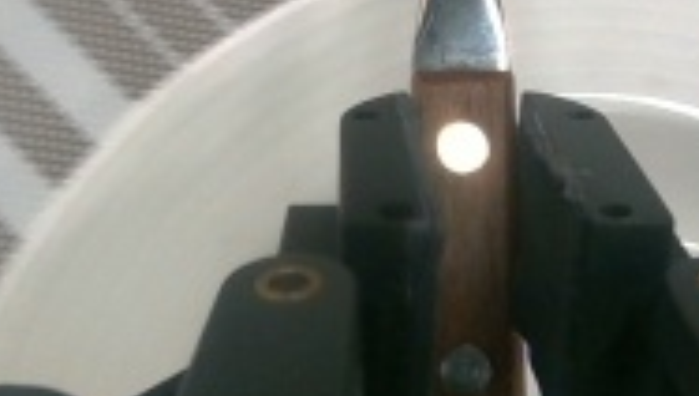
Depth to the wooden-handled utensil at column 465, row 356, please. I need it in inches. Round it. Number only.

4

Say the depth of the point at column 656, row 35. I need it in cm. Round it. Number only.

14

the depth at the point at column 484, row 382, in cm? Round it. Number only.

10

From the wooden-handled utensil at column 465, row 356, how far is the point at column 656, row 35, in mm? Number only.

76

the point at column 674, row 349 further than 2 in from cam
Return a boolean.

true

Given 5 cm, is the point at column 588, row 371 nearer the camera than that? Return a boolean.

false

